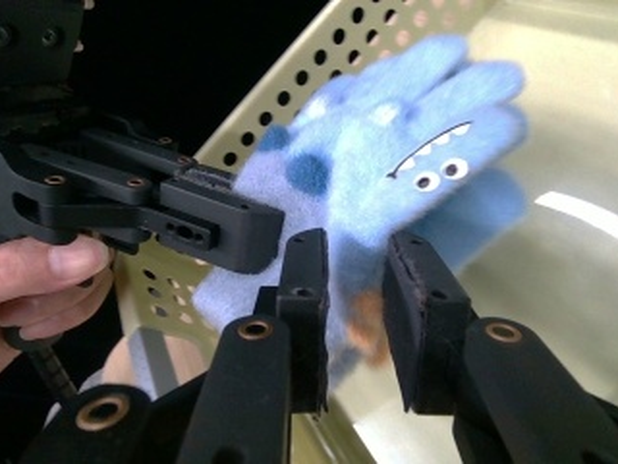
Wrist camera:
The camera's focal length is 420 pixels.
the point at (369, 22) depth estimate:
232 mm.
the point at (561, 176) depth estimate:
194 mm.
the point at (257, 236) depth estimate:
130 mm.
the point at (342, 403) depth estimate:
208 mm.
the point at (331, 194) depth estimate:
125 mm.
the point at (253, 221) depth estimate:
127 mm.
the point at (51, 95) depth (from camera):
169 mm.
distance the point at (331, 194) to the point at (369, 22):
153 mm.
